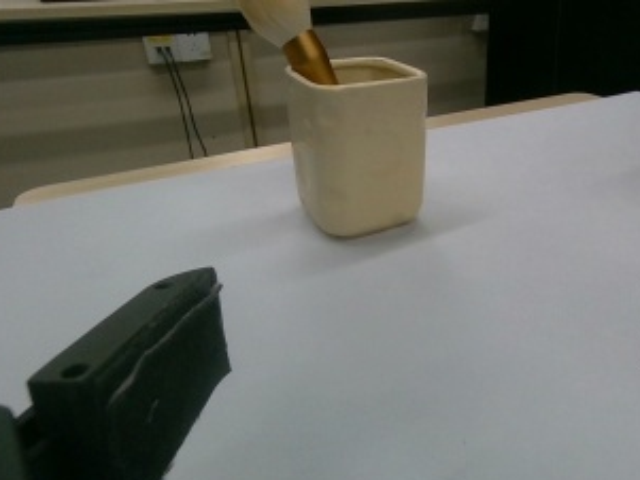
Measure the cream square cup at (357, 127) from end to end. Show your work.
Real size: about 13.5 cm
Edges: (357, 58), (357, 234)
Size in the image = 234 - 58 = 176 px
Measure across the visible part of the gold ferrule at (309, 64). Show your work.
Real size: about 2.3 cm
Edges: (297, 72), (326, 54)
Size in the image = sqrt((326 - 297)^2 + (72 - 54)^2) = 34 px
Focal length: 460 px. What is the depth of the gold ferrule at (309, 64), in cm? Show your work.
Distance from the camera = focal length * real size / size in the image = 460 * 2.3 / 34 = 31.1 cm
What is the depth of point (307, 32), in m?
0.302
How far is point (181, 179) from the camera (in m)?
0.432
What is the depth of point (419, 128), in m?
0.314
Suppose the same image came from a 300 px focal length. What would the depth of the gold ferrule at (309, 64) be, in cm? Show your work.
Distance from the camera = focal length * real size / size in the image = 300 * 2.3 / 34 = 20.3 cm
